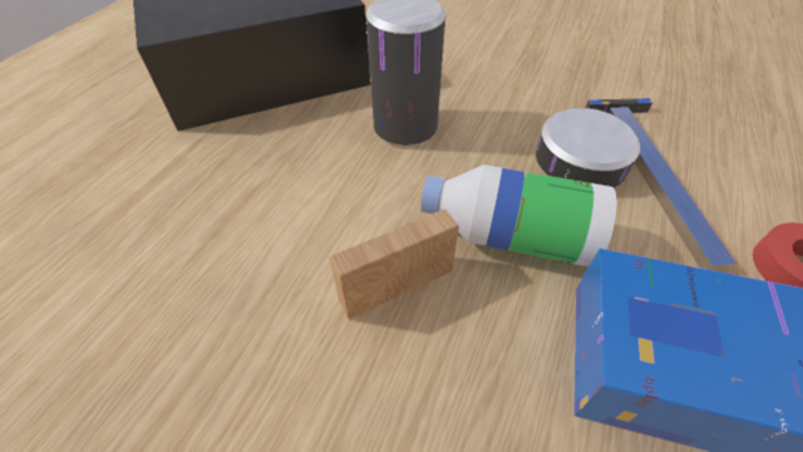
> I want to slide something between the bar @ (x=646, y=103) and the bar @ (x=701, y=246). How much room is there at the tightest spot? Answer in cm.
0.7
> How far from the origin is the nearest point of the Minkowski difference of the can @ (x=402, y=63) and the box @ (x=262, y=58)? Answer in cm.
5.5
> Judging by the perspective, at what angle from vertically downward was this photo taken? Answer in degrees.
40
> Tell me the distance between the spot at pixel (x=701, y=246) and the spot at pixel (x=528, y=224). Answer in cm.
14.8
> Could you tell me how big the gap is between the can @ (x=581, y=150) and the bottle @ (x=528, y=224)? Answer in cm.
3.4
